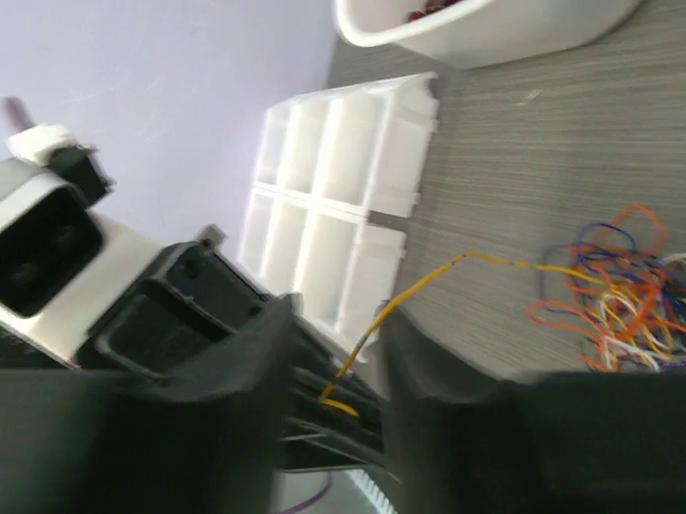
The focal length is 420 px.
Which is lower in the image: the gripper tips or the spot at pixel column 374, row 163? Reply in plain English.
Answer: The gripper tips are lower in the image.
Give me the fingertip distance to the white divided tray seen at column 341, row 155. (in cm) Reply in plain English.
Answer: Distance from the fingertips to the white divided tray seen at column 341, row 155: 43.9 cm.
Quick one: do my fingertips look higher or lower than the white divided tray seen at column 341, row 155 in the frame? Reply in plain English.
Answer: The fingertips are lower in the frame.
